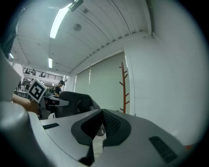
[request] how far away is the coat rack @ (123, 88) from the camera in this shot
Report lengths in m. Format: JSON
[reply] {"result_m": 0.72}
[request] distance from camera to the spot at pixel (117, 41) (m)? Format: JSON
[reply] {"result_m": 1.30}
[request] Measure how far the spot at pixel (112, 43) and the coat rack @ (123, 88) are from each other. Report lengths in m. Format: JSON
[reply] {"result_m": 1.63}
